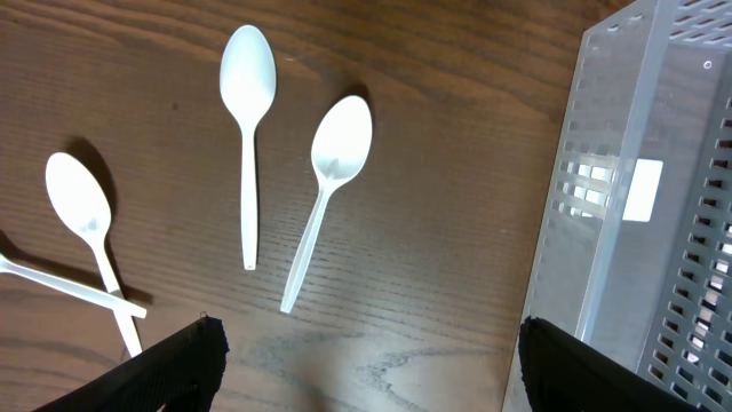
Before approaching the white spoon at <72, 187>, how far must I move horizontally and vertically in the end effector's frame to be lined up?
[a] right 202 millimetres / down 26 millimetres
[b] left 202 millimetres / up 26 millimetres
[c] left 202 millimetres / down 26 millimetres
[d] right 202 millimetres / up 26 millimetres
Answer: [c]
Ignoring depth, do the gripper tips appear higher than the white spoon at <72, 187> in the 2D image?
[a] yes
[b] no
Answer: [b]
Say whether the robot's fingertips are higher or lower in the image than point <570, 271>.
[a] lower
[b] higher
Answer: [a]
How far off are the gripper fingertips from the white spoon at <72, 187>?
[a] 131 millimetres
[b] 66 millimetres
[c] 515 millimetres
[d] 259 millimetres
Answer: [d]
